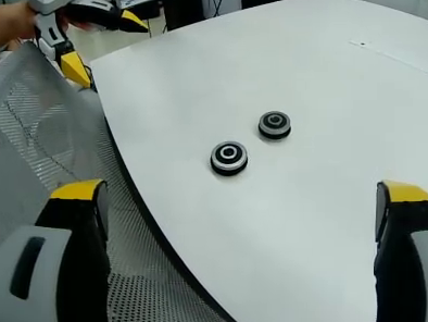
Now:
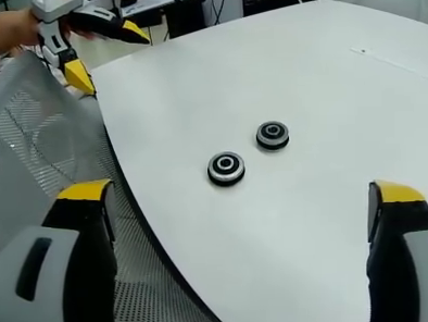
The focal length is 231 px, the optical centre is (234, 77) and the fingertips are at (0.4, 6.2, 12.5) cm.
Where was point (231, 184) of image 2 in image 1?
[234, 174]
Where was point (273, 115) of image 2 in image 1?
[274, 106]
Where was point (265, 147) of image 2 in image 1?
[267, 136]
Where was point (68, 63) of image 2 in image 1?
[65, 56]
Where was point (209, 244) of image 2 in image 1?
[212, 234]
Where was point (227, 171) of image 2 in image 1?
[230, 160]
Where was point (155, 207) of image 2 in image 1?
[157, 197]
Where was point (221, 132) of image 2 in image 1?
[221, 123]
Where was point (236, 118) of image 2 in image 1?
[236, 109]
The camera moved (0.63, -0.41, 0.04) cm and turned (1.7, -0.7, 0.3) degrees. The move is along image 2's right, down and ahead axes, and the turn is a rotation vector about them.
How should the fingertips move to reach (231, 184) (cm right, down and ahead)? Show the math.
In image 1: (234, 174)
Lens distortion: small
Corrected for the turn = (234, 174) rotated by (-1.7, 0.7, -0.3) degrees = (237, 182)
Parallax in x = 237 - 231 = 6 px, too small to triangulate
Depth by eye ≈ 24.2 cm
Right of the camera ≈ -0.3 cm
Down from the camera ≈ 12.1 cm
From the fingertips = (right, down, depth) - fingertips = (-0.3, 12.1, 24.2) - (0.4, 6.2, 12.5) = (-0.7, 5.9, 11.7) cm
Would the fingertips close on that exact spot? no
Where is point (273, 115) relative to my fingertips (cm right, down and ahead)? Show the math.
In image 1: (274, 106)
Lens distortion: small
Corrected for the turn = (274, 106) rotated by (-1.7, 0.7, -0.3) degrees = (277, 113)
Parallax in x = 277 - 273 = 4 px, too small to triangulate
Depth by eye ≈ 34.9 cm
Right of the camera ≈ 6.0 cm
Down from the camera ≈ 5.9 cm
From the fingertips = (right, down, depth) - fingertips = (6.0, 5.9, 34.9) - (0.4, 6.2, 12.5) = (5.6, -0.3, 22.4) cm
Would the fingertips close on that exact spot? no
